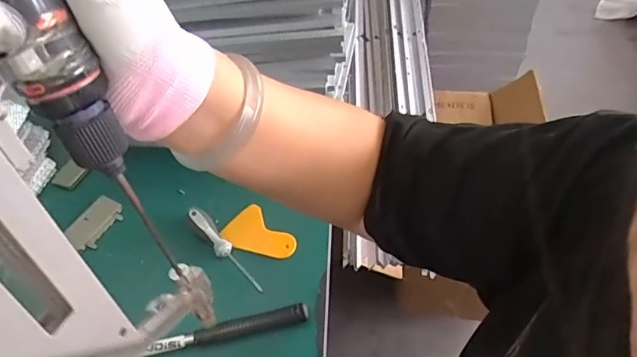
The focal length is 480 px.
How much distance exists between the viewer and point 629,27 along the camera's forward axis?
72.63 inches

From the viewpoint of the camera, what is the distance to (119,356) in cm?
23.9

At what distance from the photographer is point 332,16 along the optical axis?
0.519 metres

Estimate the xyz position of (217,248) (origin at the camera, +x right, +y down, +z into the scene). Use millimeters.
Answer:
(-132, 91, 623)

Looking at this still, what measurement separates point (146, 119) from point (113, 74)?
1.35 inches

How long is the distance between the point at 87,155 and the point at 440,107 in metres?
1.125

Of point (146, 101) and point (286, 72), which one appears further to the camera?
point (286, 72)

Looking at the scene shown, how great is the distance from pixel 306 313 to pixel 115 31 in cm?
43.1

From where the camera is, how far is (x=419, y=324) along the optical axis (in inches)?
46.67

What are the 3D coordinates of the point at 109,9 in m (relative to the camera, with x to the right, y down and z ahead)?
(-0.087, -0.070, 0.198)

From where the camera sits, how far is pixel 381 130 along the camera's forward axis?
14.79 inches

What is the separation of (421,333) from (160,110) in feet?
3.489

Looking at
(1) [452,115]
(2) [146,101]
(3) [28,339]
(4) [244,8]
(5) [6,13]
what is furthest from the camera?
(1) [452,115]

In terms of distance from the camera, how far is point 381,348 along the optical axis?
52.09 inches

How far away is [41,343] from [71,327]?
0.044 ft

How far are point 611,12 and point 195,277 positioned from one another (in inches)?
79.00

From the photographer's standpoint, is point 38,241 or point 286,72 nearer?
point 38,241

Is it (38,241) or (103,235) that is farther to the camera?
(103,235)

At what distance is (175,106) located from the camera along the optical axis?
0.254 m

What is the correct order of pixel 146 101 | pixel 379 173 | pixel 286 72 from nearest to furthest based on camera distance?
pixel 146 101 → pixel 379 173 → pixel 286 72

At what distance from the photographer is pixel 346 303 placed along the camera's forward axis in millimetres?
1325

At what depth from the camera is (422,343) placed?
1.159 meters

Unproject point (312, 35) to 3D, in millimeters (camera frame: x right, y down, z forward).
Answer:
(-7, -159, 528)
